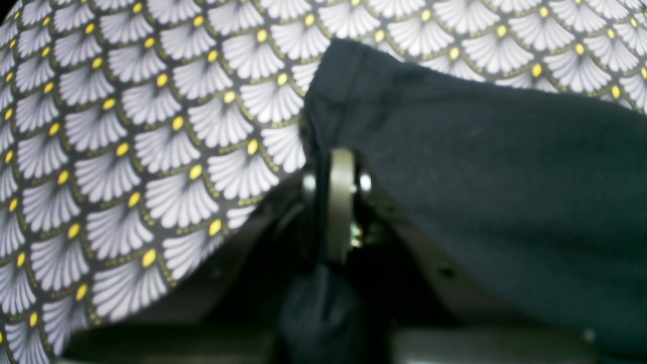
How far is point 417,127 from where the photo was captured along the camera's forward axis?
0.124 metres

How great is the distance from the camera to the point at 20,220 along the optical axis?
122 millimetres

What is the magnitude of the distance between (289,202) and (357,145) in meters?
0.050

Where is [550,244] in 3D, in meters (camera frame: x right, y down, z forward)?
(0.086, 0.023, 0.106)

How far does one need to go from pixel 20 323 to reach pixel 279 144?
12.9cm

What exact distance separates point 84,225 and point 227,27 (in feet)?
0.393

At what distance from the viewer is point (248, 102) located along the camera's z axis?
0.134 metres

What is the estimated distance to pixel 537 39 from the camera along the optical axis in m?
0.136

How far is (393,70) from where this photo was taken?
0.426ft

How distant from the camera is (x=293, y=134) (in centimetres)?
12.7

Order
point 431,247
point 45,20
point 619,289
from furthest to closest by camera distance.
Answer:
point 45,20
point 619,289
point 431,247

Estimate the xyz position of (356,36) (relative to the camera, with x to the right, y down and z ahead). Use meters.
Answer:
(0.014, -0.078, 0.143)

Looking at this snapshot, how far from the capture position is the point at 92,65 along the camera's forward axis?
14.6 cm

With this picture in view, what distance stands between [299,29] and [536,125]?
12.3 cm

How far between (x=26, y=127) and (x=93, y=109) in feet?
0.118

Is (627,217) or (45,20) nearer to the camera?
(627,217)

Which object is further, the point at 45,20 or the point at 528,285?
the point at 45,20

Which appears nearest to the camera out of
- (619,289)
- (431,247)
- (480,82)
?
(431,247)

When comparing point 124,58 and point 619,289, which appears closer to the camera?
point 619,289

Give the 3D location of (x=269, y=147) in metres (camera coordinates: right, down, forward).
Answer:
(-0.027, -0.017, 0.126)

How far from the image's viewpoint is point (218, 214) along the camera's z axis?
4.64 inches

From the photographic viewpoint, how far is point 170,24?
0.152m

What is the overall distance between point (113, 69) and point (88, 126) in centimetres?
3.5
